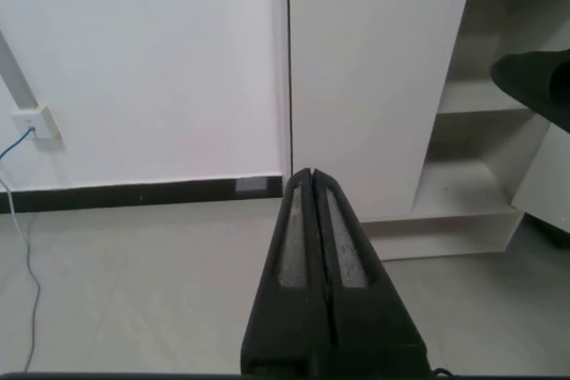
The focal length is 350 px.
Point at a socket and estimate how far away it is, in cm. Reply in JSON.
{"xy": [30, 118], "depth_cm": 64.6}
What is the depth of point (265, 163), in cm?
75.9
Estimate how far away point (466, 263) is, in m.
0.69
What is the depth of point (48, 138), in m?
0.67
